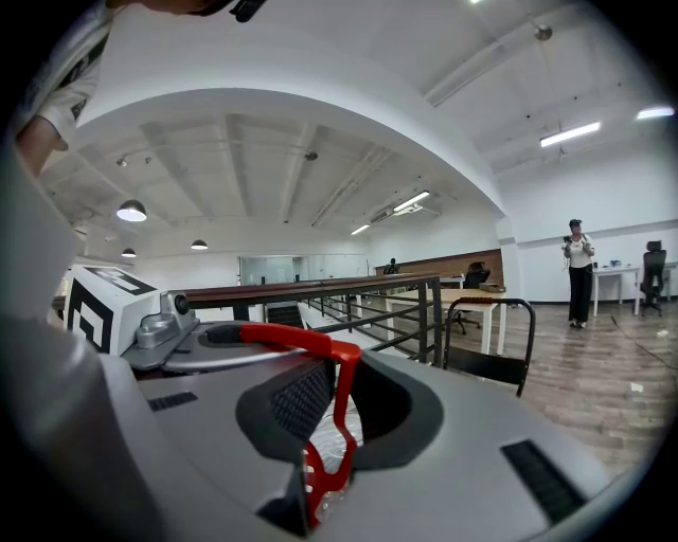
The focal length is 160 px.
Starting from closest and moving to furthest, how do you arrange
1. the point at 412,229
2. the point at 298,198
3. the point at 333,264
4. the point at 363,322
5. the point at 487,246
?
the point at 363,322 → the point at 487,246 → the point at 298,198 → the point at 412,229 → the point at 333,264

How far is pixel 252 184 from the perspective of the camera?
3722 millimetres

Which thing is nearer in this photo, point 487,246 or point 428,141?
point 428,141

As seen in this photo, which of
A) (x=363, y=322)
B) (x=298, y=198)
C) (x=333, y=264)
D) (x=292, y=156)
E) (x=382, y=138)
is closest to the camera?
(x=363, y=322)

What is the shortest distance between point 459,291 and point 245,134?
419.1 centimetres

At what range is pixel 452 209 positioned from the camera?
4060 mm

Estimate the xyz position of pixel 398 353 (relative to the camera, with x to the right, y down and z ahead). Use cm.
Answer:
(65.2, 95.3, 170.3)

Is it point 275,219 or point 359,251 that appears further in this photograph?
point 359,251

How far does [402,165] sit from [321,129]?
1.927 meters

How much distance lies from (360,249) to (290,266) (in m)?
3.198

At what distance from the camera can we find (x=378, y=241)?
286.03 inches

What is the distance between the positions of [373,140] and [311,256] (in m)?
5.767

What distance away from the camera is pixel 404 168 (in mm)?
3232

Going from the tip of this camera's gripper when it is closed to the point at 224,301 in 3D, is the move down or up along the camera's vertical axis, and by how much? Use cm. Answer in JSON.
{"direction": "down", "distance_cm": 6.5}

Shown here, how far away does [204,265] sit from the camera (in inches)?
203.06

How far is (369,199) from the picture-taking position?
4.789 metres

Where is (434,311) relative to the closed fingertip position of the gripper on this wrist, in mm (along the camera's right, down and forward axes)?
(725, 260, 1030)

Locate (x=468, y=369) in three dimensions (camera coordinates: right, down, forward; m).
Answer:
(0.740, 0.580, 0.710)

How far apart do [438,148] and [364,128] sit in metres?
0.906

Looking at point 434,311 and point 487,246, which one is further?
point 487,246

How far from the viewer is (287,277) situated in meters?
6.438

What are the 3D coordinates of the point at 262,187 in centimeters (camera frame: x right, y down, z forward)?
(-229.0, -238.0, 394.6)

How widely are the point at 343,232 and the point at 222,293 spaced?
6820 mm

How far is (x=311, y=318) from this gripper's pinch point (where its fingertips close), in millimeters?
4438

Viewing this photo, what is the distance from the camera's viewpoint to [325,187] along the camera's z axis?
13.929 feet

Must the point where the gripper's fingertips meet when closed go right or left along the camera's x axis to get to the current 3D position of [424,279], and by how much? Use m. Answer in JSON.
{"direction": "right", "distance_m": 0.579}

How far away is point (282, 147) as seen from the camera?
2.629 meters
